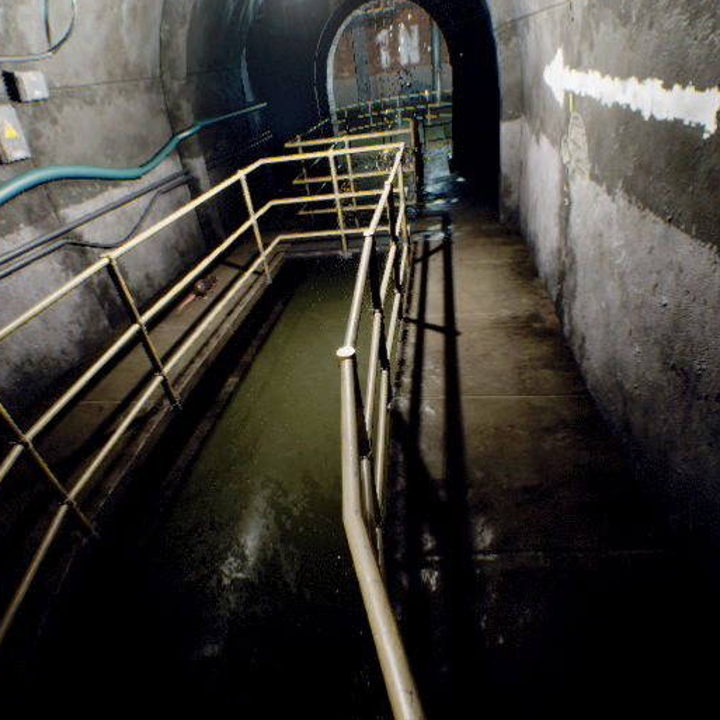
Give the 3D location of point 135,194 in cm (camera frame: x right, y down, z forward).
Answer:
(-261, -192, 528)

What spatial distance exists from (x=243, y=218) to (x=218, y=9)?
301 cm

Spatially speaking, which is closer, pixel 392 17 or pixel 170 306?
pixel 170 306

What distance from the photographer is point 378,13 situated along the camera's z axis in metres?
22.6

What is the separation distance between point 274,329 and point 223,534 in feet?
10.3

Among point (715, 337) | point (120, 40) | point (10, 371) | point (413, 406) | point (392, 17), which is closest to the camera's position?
point (715, 337)

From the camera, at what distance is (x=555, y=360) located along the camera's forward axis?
349 centimetres

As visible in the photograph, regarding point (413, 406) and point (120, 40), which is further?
point (120, 40)

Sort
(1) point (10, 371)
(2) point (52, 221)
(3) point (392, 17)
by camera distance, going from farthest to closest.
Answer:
(3) point (392, 17) > (2) point (52, 221) > (1) point (10, 371)

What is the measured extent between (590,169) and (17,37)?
4551mm

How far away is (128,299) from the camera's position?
3183mm

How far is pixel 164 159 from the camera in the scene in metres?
5.99

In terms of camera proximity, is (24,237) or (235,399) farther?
(235,399)

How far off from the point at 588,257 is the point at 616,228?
546mm

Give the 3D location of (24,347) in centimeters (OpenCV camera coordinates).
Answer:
(-293, -10, 394)

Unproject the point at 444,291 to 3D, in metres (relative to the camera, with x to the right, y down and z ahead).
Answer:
(0.89, -0.71, 4.74)

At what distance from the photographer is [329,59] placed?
11654 mm

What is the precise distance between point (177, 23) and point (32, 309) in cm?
484

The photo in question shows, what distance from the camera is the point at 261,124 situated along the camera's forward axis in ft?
33.6

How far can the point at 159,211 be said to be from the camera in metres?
5.86

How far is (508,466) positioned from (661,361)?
0.99 meters

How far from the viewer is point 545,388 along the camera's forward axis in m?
3.22

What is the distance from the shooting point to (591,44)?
2674mm
